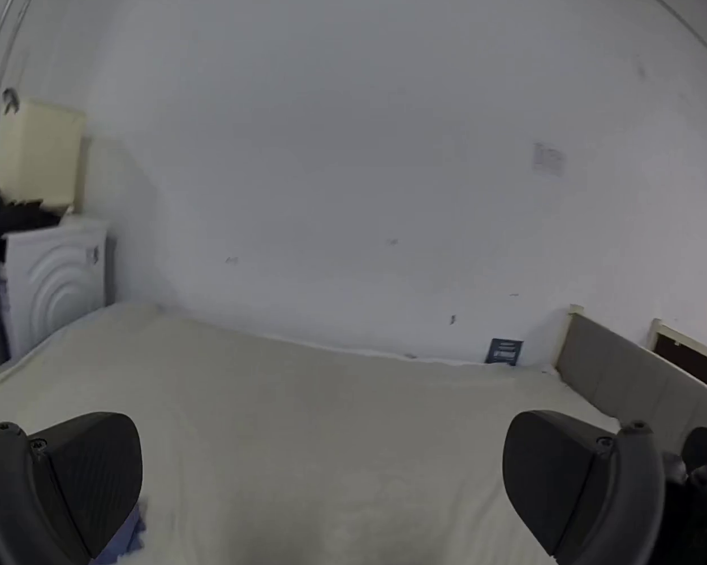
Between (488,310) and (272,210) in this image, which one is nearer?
(272,210)

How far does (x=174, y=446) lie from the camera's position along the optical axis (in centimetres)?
56.8

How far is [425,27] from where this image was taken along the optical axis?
109.4 cm

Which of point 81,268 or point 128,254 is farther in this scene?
point 128,254

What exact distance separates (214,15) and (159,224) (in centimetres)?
102.8

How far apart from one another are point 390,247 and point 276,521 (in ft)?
3.449

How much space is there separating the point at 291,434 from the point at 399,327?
758 millimetres

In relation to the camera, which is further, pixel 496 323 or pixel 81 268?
pixel 496 323

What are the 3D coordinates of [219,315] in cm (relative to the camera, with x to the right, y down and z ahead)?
(-59.1, 15.4, 134.3)

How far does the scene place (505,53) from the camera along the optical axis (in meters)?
1.125

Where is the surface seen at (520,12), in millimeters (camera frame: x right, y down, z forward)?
(869, -1300, 1070)

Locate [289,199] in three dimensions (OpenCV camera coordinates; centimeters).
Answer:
(-25.5, -33.6, 124.5)

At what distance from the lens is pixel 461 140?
47.86 inches

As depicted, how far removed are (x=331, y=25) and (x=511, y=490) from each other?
5.052 ft

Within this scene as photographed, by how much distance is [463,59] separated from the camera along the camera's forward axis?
113.2cm

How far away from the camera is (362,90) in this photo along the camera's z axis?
3.793 feet

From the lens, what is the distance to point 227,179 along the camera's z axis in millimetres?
1217

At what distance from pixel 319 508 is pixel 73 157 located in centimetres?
163.4

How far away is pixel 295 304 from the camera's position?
4.396 ft

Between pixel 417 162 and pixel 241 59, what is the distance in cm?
88.5

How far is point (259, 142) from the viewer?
1.187 metres
